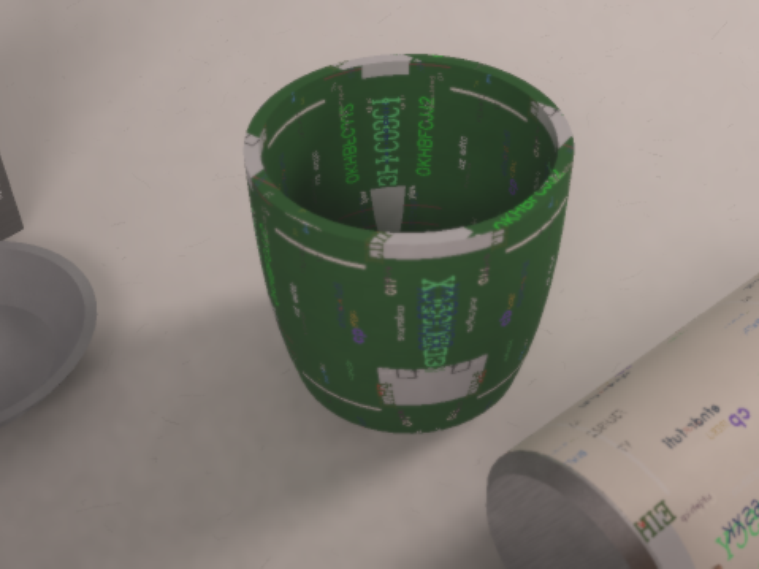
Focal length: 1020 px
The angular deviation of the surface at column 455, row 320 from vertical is 2°.
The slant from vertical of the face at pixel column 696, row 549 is 45°.
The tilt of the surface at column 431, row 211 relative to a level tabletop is 83°.
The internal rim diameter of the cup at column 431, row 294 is 8.9 centimetres.
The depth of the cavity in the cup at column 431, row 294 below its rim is 8.7 centimetres.
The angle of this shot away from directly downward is 47°.
